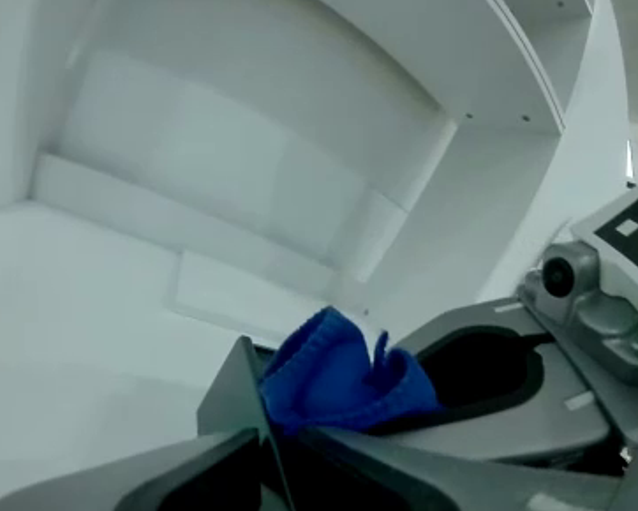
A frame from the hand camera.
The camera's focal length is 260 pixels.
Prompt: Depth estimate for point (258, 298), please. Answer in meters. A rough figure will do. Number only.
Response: 0.39

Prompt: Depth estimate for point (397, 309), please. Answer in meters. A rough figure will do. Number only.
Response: 0.53

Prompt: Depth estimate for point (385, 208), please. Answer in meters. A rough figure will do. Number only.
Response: 0.59

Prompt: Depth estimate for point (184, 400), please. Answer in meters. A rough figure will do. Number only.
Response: 0.17

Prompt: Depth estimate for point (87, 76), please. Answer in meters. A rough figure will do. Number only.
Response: 0.29

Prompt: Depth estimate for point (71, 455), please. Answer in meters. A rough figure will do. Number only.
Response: 0.08

